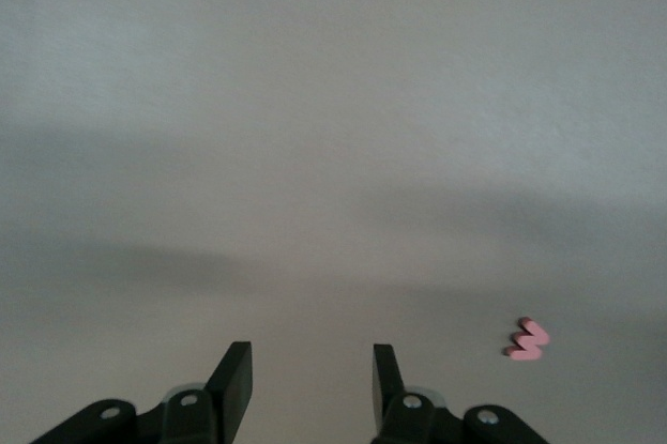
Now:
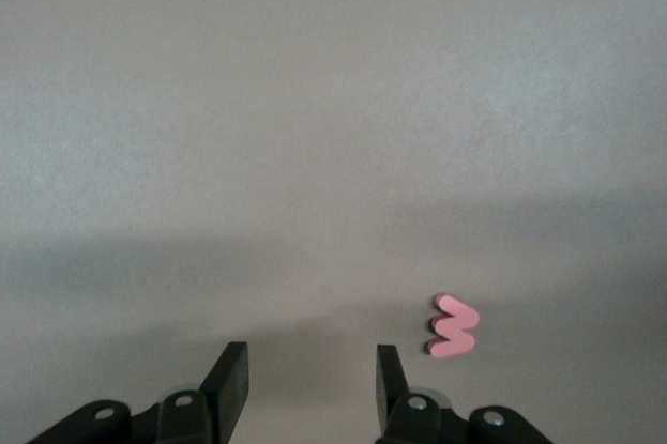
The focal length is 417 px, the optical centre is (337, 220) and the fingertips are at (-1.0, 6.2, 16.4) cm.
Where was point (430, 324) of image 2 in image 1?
[513, 336]
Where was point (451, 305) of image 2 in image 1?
[532, 327]
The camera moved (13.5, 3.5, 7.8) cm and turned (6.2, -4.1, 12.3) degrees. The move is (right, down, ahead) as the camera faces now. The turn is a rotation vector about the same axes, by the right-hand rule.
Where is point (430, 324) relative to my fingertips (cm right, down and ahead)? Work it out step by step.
Match in image 1: (513, 336)
Lens distortion: small
Corrected for the turn = (513, 336) rotated by (-6.2, 4.1, -12.3) degrees = (583, 344)
Shift in x = 583 − 430 = 153 px
Pixels from centre = 583 − 337 = 246 px
Depth = (focal length × move right − pixels from centre × move ahead) ÷ shift = (417 × 13.5 − 246 × 7.8) ÷ 153 = (5629.5 − 1918.8) ÷ 153 = 3710.7 ÷ 153 = 24.3 cm
Right of the camera = (x − centre x) × depth ÷ focal length = (430 − 337) × 24.3 ÷ 417 = 5.4 cm
Down from the camera = (y − centre y) × depth ÷ focal length = (324 − 220) × 24.3 ÷ 417 = 6.1 cm
From the fingertips = (right, down, depth) − fingertips = (5.4, 6.1, 24.3) − (-1.0, 6.2, 16.4) = (6.4, -0.1, 7.9) cm
Would closing now pinch that exact spot? no
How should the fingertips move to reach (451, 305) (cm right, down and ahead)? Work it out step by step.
Match in image 1: (532, 327)
Lens distortion: small
Corrected for the turn = (532, 327) rotated by (-6.2, 4.1, -12.3) degrees = (601, 330)
Shift in x = 601 − 451 = 150 px
Pixels from centre = 601 − 337 = 264 px
Depth = (focal length × move right − pixels from centre × move ahead) ÷ shift = (417 × 13.5 − 264 × 7.8) ÷ 150 = (5629.5 − 2059.2) ÷ 150 = 3570.3 ÷ 150 = 23.8 cm
Right of the camera = (x − centre x) × depth ÷ focal length = (451 − 337) × 23.8 ÷ 417 = 6.5 cm
Down from the camera = (y − centre y) × depth ÷ focal length = (305 − 220) × 23.8 ÷ 417 = 4.9 cm
From the fingertips = (right, down, depth) − fingertips = (6.5, 4.9, 23.8) − (-1.0, 6.2, 16.4) = (7.5, -1.3, 7.4) cm
Would closing now pinch that exact spot? no
